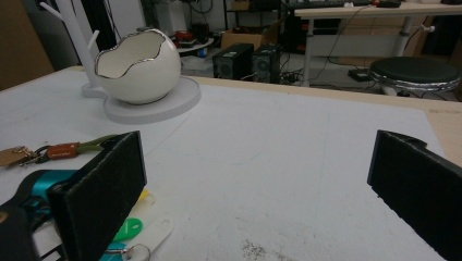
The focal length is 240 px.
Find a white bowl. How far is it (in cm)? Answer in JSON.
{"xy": [136, 67], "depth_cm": 32.8}
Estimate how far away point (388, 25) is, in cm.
170.9
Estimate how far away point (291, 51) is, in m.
2.64
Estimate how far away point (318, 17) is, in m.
1.21
